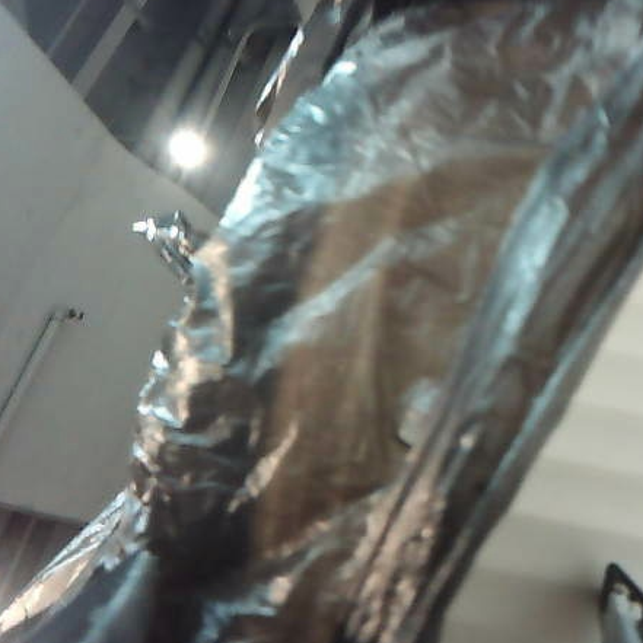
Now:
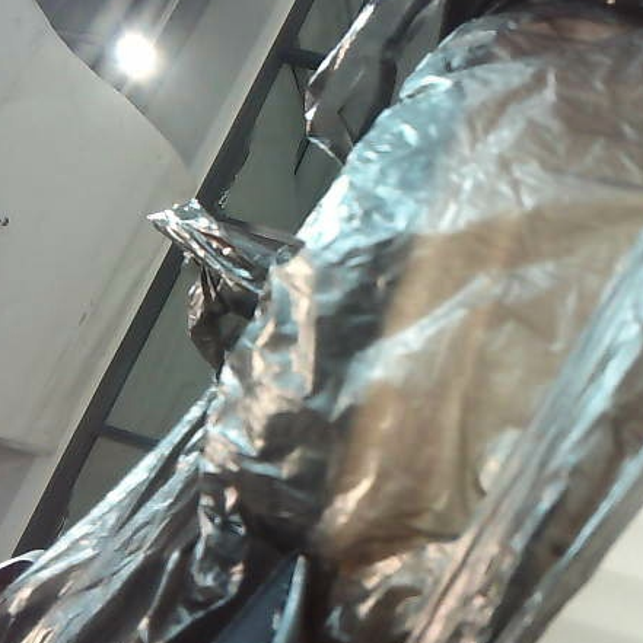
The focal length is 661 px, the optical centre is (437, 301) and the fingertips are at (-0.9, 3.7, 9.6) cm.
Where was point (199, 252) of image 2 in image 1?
[168, 259]
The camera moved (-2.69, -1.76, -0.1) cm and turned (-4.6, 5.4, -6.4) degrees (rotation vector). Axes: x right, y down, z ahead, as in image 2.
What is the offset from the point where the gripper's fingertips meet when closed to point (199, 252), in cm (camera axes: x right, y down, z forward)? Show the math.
Match in image 1: (168, 259)
Lens distortion: small
With the camera's turn undone = (168, 259) rotated by (4.6, -5.4, 6.4) degrees = (99, 167)
Disparity in x = 99 - 199 = -100 px
Pixels from centre = 99 - 437 = -338 px
Depth = (focal length * move right - pixels from centre * move ahead) / disparity = (661 * (-2.69) - (-338) * (-0.1)) / (-100) = (-1778.09 - 33.8) / (-100) = -1811.89 / (-100) = 18.1 cm
Right of the camera = (x - centre x) * depth / focal length = (199 - 437) * 18.1 / 661 = -6.5 cm
Down from the camera = (y - centre y) * depth / focal length = (252 - 301) * 18.1 / 661 = -1.3 cm
Offset = (right, down, depth) - fingertips = (-6.5, -1.3, 18.1) - (-0.9, 3.7, 9.6) = (-5.6, -5.0, 8.5) cm
If I closed now, would that point be between the fingertips? no
